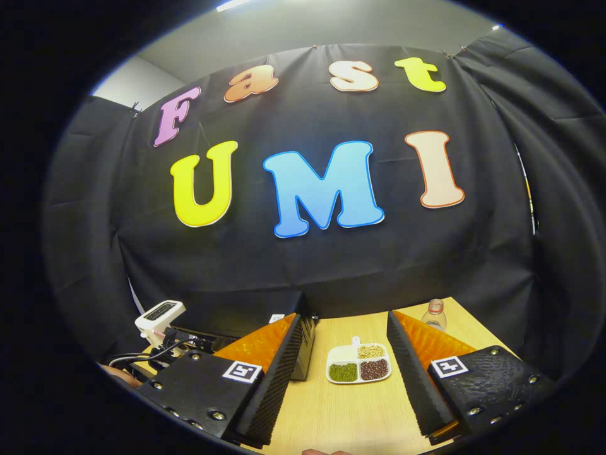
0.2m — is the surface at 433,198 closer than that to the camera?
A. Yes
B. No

B. No

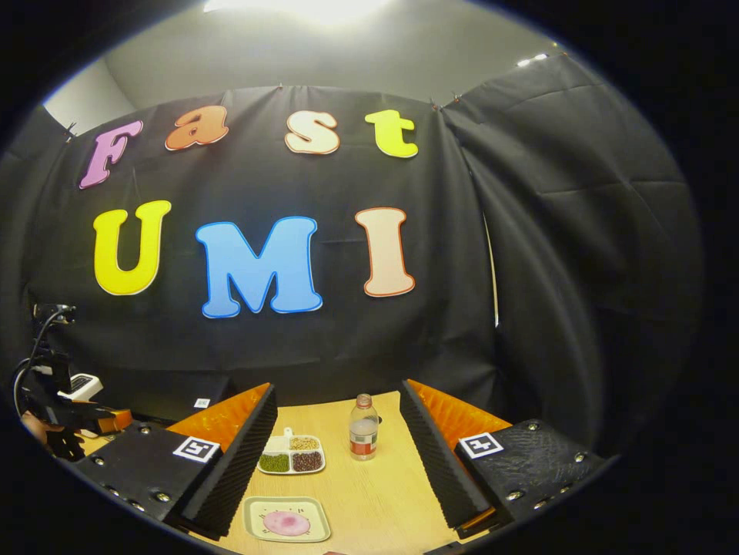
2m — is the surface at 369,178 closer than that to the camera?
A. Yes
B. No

A. Yes

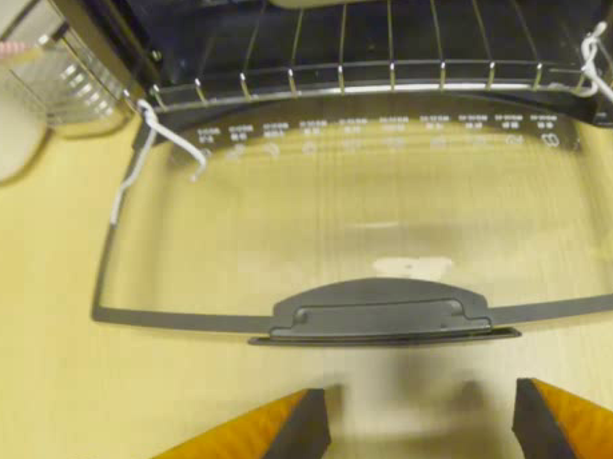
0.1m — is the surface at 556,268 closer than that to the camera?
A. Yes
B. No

B. No

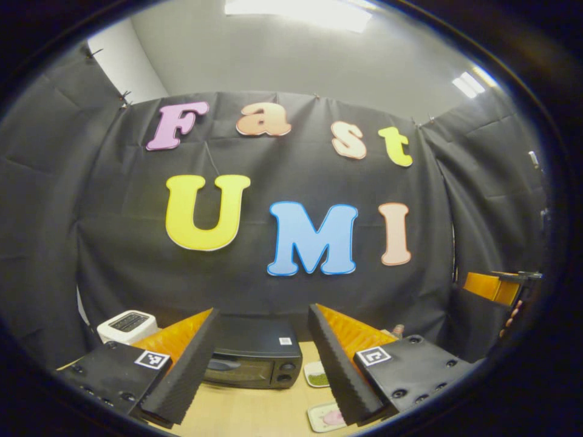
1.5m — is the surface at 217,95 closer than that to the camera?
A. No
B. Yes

B. Yes

